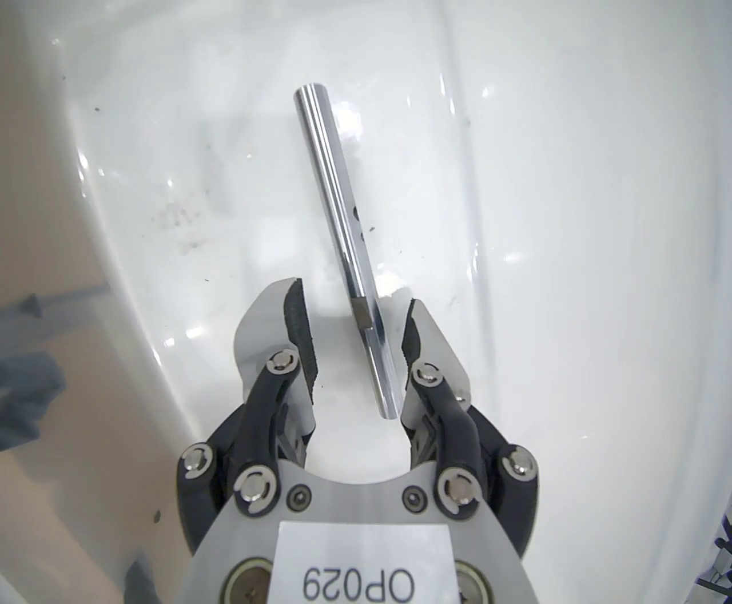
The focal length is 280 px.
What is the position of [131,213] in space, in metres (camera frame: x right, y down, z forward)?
(-0.104, -0.044, 0.122)

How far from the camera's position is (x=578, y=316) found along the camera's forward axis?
0.464 ft

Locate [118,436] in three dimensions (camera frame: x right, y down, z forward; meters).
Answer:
(-0.103, 0.056, 0.112)

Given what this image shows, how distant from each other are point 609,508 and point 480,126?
0.859ft

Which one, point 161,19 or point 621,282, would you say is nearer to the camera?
point 161,19

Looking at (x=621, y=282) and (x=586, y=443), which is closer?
(x=621, y=282)

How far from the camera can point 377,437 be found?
0.507 ft

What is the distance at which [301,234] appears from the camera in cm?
12.7

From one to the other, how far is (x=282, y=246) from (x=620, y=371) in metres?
0.201

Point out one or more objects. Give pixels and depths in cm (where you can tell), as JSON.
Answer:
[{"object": "polished steel rod", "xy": [334, 189], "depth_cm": 10.8}, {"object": "clear plastic tray", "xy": [543, 228]}]

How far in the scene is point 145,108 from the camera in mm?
112

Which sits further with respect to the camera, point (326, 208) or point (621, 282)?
point (621, 282)

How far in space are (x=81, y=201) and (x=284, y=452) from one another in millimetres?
144

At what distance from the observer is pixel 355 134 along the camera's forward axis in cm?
11.8

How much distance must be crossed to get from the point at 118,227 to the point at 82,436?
0.299 ft

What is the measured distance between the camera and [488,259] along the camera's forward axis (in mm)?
133

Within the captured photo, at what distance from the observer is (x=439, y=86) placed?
0.114 m

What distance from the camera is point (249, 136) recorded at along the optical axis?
0.116 m
